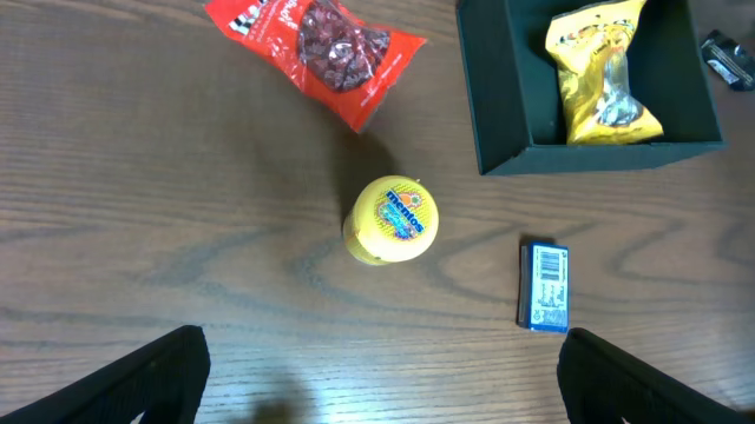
If a pan meant to centre the small blue box located at (544, 277) went the wrong way, which edge of the view would the small blue box located at (544, 277) drift toward, right or left?
right

Suppose the image is cut in two down the middle and only the right piece is saved. Is the small blue box located at (544, 277) in the saved piece?
yes

Swinging the camera left or right would put the yellow candy bag located at (591, 33) closer to the centre of view. Which is it?
right

